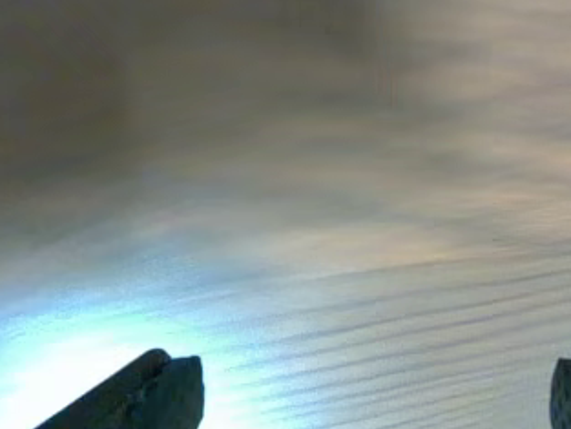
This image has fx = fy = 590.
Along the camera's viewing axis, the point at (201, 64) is 140 mm out.
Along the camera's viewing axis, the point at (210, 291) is 150 mm out.
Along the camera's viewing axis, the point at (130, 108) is 138 mm out.
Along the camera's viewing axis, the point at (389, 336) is 167 mm out.
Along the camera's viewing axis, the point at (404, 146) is 158 mm out.
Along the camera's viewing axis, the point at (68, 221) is 138 mm out.
